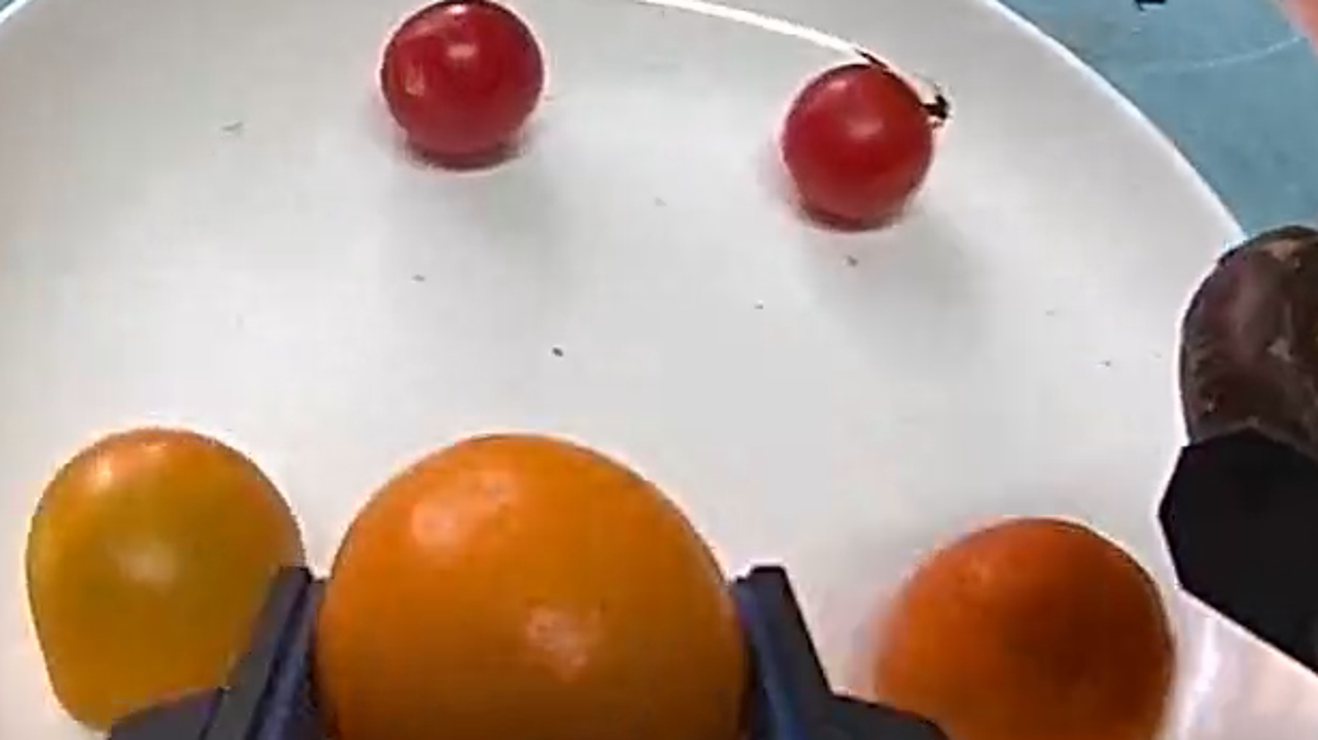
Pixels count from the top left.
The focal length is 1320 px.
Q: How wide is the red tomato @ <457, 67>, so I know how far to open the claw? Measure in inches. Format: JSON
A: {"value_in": 1.2}
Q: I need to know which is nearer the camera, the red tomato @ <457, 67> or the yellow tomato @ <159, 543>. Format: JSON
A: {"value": "yellow tomato"}
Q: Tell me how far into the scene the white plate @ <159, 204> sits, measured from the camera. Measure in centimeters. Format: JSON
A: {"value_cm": 23.4}
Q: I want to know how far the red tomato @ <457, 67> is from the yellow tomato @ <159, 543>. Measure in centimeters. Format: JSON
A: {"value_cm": 11.4}
